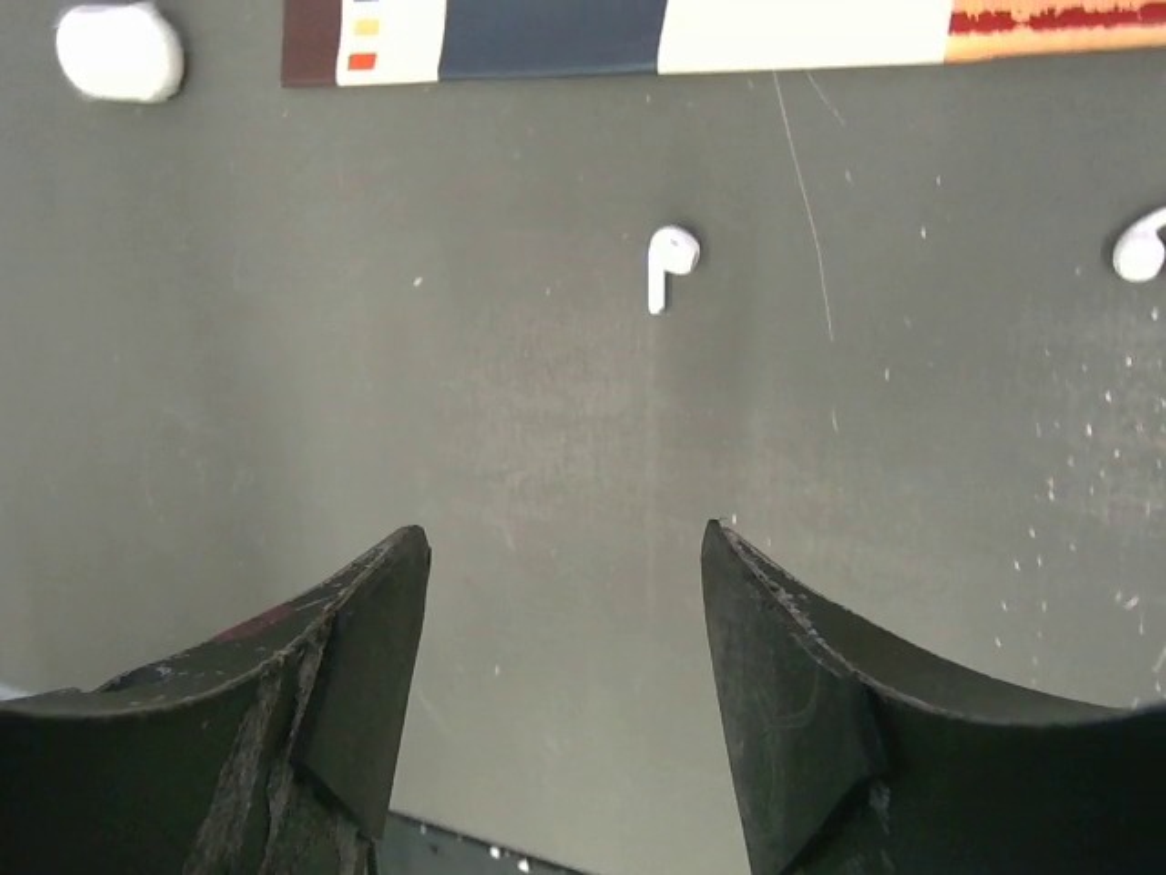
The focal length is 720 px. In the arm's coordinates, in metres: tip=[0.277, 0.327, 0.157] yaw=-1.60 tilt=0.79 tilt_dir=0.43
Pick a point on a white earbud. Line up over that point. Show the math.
White earbud: pixel (1139, 254)
Going straight down, the gripper lands at: (717, 437)
Gap right in the picture ≈ 0.126 m
Gap up in the picture ≈ 0.066 m
Picture right, in the arm's axes = (cos(yaw), sin(yaw)) = (cos(-1.60), sin(-1.60)) = (-0.029, -1.000)
Picture up, in the arm's axes = (-sin(yaw), cos(yaw)) = (1.000, -0.029)
Move = gap right × picture right + gap up × picture up = 0.126 × (-0.029, -1.000) + 0.066 × (1.000, -0.029) = (0.062, -0.128) m
Goal = tip + move = (0.277, 0.327) + (0.062, -0.128) = (0.339, 0.199) m
Distance to move = √(0.062² + (-0.128)²) = 0.142 m
Lined up already (within 0.02 m)? 0.142 ≥ 0.02, so no
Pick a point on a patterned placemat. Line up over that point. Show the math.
Patterned placemat: pixel (337, 41)
Going straight down, the gripper lands at: (717, 437)
Gap right in the picture ≈ -0.167 m
Gap up in the picture ≈ 0.160 m
Picture right, in the arm's axes = (cos(yaw), sin(yaw)) = (cos(-1.60), sin(-1.60)) = (-0.029, -1.000)
Picture up, in the arm's axes = (-sin(yaw), cos(yaw)) = (1.000, -0.029)
Move = gap right × picture right + gap up × picture up = -0.167 × (-0.029, -1.000) + 0.160 × (1.000, -0.029) = (0.165, 0.162) m
Goal = tip + move = (0.277, 0.327) + (0.165, 0.162) = (0.442, 0.489) m
Distance to move = √(0.165² + 0.162²) = 0.231 m
Lined up already (within 0.02 m)? 0.231 ≥ 0.02, so no
